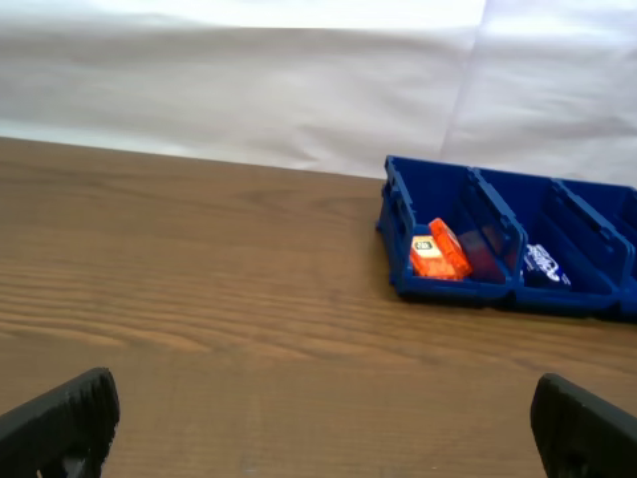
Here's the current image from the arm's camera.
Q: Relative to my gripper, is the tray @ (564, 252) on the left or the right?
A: Right
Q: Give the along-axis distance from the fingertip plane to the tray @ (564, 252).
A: 13.3 in
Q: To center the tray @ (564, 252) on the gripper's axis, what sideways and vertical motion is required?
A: Right: 9.3 in and down: 5.4 in
